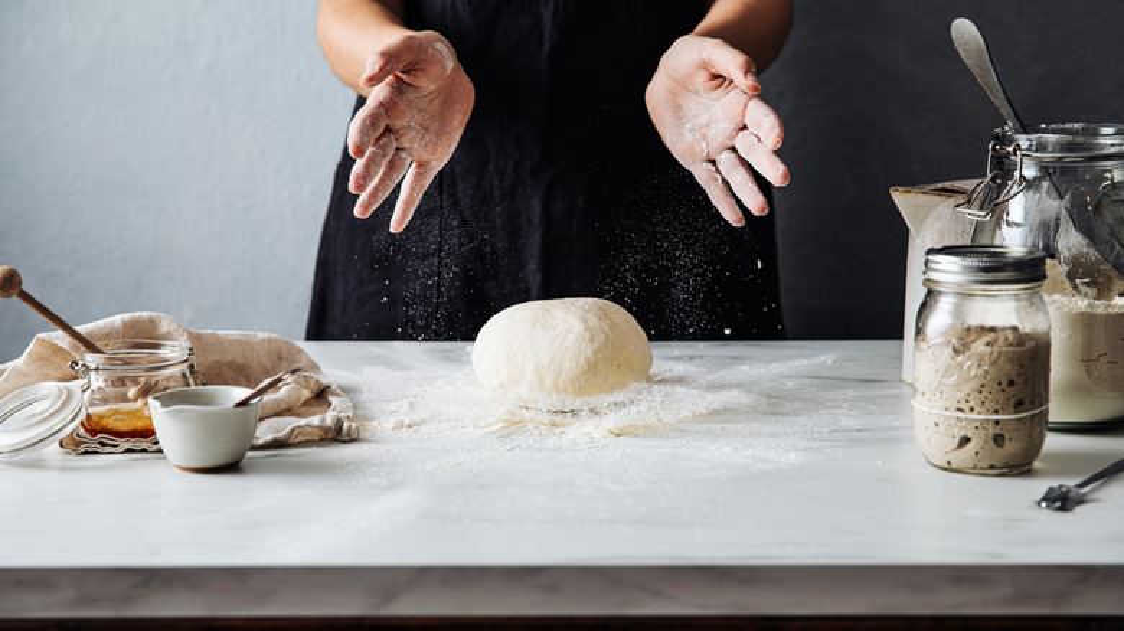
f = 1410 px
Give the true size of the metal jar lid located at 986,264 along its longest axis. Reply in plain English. The real-world length of the metal jar lid located at 986,264 comes to approximately 70mm.
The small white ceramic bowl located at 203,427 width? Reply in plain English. Width-wise, the small white ceramic bowl located at 203,427 comes in at 62mm.
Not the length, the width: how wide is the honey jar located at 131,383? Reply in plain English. The width across the honey jar located at 131,383 works out to 67mm.
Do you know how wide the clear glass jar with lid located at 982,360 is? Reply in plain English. To fit around the clear glass jar with lid located at 982,360, the fingers should spread 78mm.
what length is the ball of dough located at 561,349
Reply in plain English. At its longest, the ball of dough located at 561,349 measures roughly 129mm.
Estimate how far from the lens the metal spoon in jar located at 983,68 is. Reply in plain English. The depth of the metal spoon in jar located at 983,68 is 944mm.
